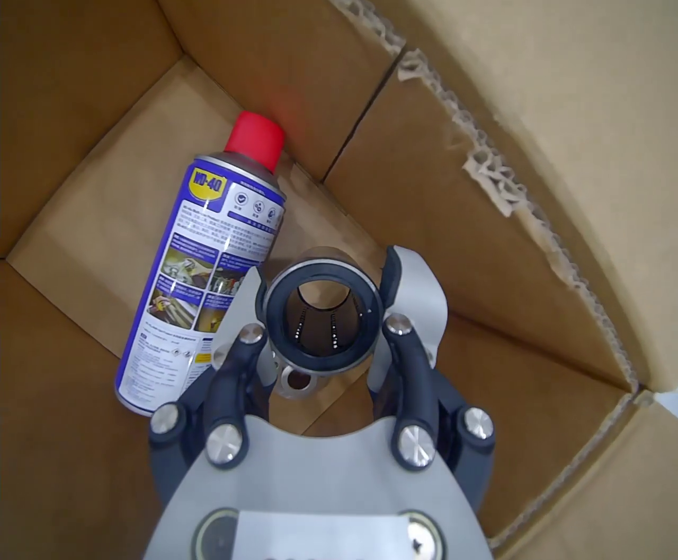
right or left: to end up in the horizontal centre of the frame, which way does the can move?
Right.

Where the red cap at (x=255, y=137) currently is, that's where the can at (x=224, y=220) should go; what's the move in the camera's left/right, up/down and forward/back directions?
1.4 cm right, 5.6 cm up, 1.3 cm forward.

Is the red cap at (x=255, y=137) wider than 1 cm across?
Yes.

